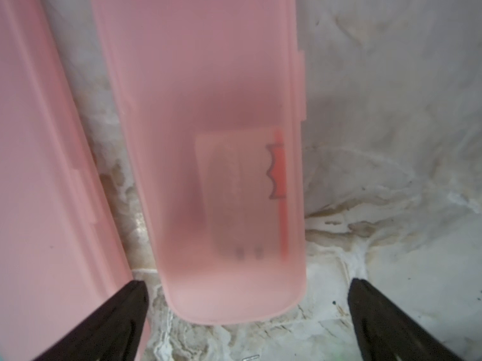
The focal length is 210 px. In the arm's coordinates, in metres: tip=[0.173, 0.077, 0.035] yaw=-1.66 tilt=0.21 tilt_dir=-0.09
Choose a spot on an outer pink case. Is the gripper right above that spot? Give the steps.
Outer pink case: pixel (38, 266)
Spot straight below the gripper: (250, 249)
Gap right in the picture ≈ -0.120 m
Gap up in the picture ≈ -0.008 m
Picture right, in the arm's axes = (cos(yaw), sin(yaw)) = (cos(-1.66), sin(-1.66)) = (-0.089, -0.996)
Picture up, in the arm's axes = (-sin(yaw), cos(yaw)) = (0.996, -0.089)
Move = gap right · picture right + gap up · picture up = -0.120 · (-0.089, -0.996) + (-0.008) · (0.996, -0.089) = (0.003, 0.120) m
Goal = tip + move = (0.173, 0.077) + (0.003, 0.120) = (0.176, 0.197) m
Distance to move = √(0.003² + 0.120²) = 0.120 m
Lined up (within 0.02 m)? 0.120 ≥ 0.02, so no
